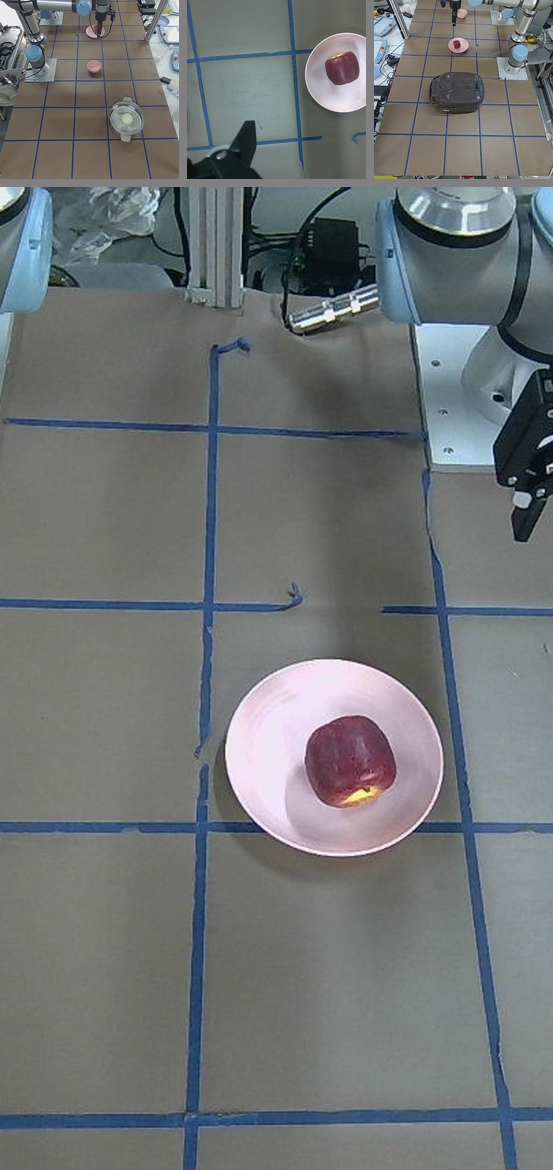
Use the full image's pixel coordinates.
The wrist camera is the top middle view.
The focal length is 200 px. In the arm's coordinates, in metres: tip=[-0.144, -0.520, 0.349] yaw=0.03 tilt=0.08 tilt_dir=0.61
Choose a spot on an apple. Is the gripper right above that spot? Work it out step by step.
Apple: pixel (343, 67)
Where the gripper would land: (299, 69)
Error right in the image ≈ 0.091 m
Error up in the image ≈ 0.013 m
Image right, in the arm's axes = (cos(yaw), sin(yaw)) = (cos(0.03), sin(0.03)) = (1.000, 0.030)
Image up, in the arm's axes = (-sin(yaw), cos(yaw)) = (-0.030, 1.000)
Move = error right * image right + error up * image up = 0.091 * (1.000, 0.030) + 0.013 * (-0.030, 1.000) = (0.091, 0.016) m
Target = tip + move = (-0.144, -0.520) + (0.091, 0.016) = (-0.053, -0.504) m
Distance to move = sqrt(0.091^2 + 0.016^2) = 0.092 m
Lined up (within 0.02 m)? 0.092 >= 0.02, so no
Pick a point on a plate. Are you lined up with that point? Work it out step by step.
Plate: pixel (364, 90)
Where the gripper would land: (299, 69)
Error right in the image ≈ 0.168 m
Error up in the image ≈ -0.058 m
Image right, in the arm's axes = (cos(yaw), sin(yaw)) = (cos(0.03), sin(0.03)) = (1.000, 0.030)
Image up, in the arm's axes = (-sin(yaw), cos(yaw)) = (-0.030, 1.000)
Move = error right * image right + error up * image up = 0.168 * (1.000, 0.030) + (-0.058) * (-0.030, 1.000) = (0.170, -0.053) m
Target = tip + move = (-0.144, -0.520) + (0.170, -0.053) = (0.026, -0.573) m
Distance to move = sqrt(0.170^2 + (-0.053)^2) = 0.178 m
Lined up (within 0.02 m)? 0.178 >= 0.02, so no
